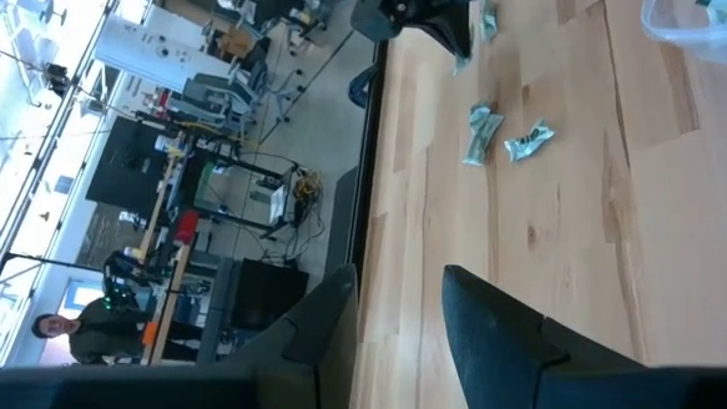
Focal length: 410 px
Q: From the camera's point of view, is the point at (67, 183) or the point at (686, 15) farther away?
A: The point at (67, 183).
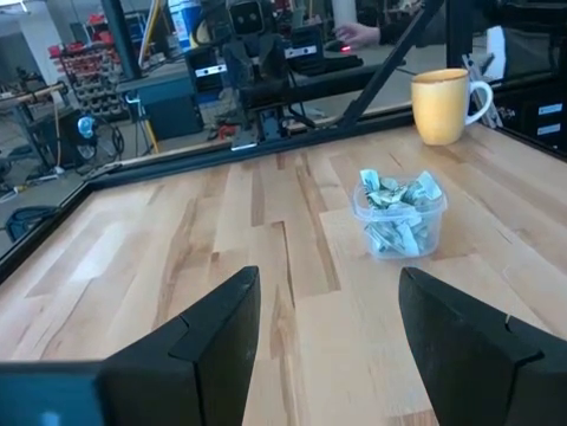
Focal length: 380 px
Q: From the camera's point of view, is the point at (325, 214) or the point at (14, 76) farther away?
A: The point at (14, 76).
